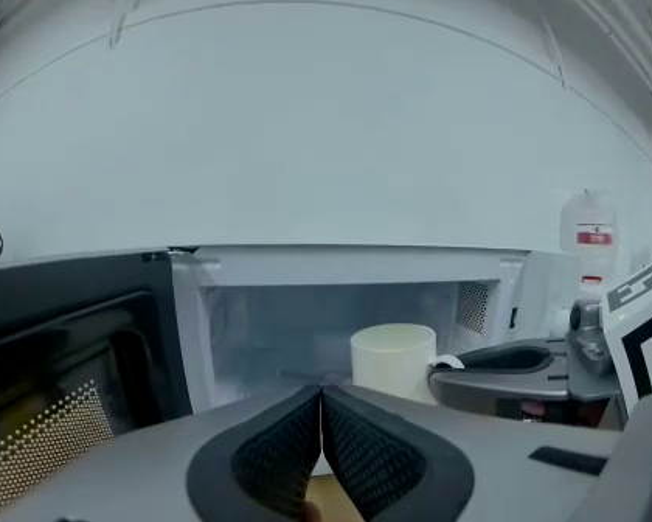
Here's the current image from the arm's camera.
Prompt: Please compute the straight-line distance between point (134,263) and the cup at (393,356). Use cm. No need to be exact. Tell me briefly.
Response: Measured in 3D, the distance from point (134,263) to the cup at (393,356) is 19 centimeters.

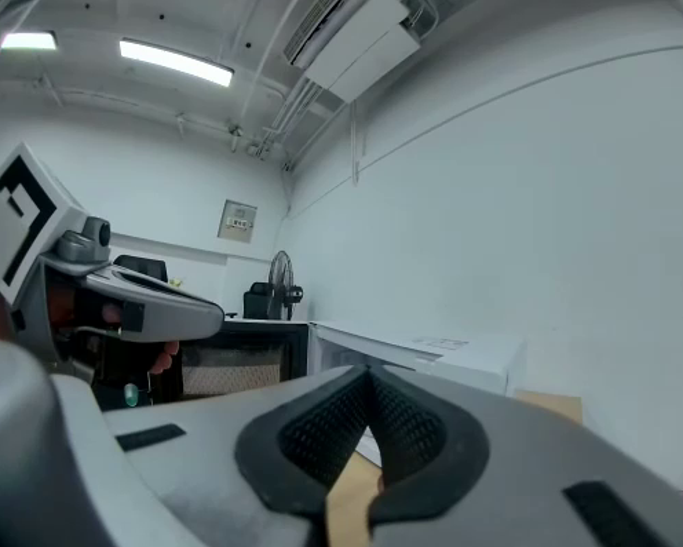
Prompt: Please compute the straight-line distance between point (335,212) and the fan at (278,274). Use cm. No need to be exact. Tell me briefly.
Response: Measured in 3D, the distance from point (335,212) to the fan at (278,274) is 74 centimeters.

